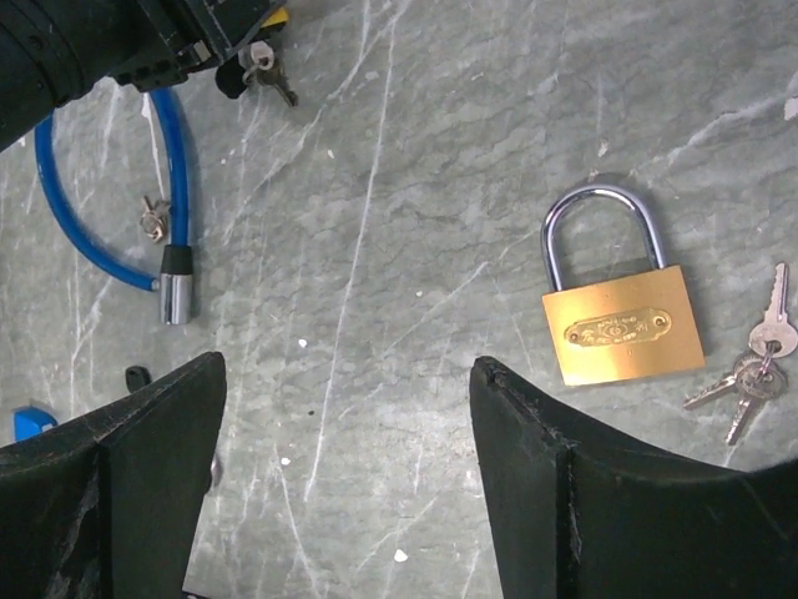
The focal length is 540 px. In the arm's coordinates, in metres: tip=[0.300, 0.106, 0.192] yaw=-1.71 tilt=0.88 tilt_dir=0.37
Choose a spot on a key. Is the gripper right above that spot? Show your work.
Key: pixel (772, 330)
Spot straight below the gripper: (524, 293)
Offset right in the image ≈ 0.116 m
Offset up in the image ≈ -0.010 m
Image right, in the arm's axes = (cos(yaw), sin(yaw)) = (cos(-1.71), sin(-1.71)) = (-0.139, -0.990)
Image up, in the arm's axes = (-sin(yaw), cos(yaw)) = (0.990, -0.139)
Move = offset right * image right + offset up * image up = 0.116 * (-0.139, -0.990) + (-0.010) * (0.990, -0.139) = (-0.026, -0.113) m
New position = tip + move = (0.300, 0.106) + (-0.026, -0.113) = (0.274, -0.007) m
Length of the move = sqrt((-0.026)^2 + (-0.113)^2) = 0.116 m
Lined up (within 0.02 m)? 0.116 >= 0.02, so no
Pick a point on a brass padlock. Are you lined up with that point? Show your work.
Brass padlock: pixel (621, 321)
Spot straight below the gripper: (524, 293)
Offset right in the image ≈ 0.052 m
Offset up in the image ≈ -0.009 m
Image right, in the arm's axes = (cos(yaw), sin(yaw)) = (cos(-1.71), sin(-1.71)) = (-0.139, -0.990)
Image up, in the arm's axes = (-sin(yaw), cos(yaw)) = (0.990, -0.139)
Move = offset right * image right + offset up * image up = 0.052 * (-0.139, -0.990) + (-0.009) * (0.990, -0.139) = (-0.016, -0.050) m
New position = tip + move = (0.300, 0.106) + (-0.016, -0.050) = (0.284, 0.056) m
Length of the move = sqrt((-0.016)^2 + (-0.050)^2) = 0.052 m
Lined up (within 0.02 m)? 0.052 >= 0.02, so no
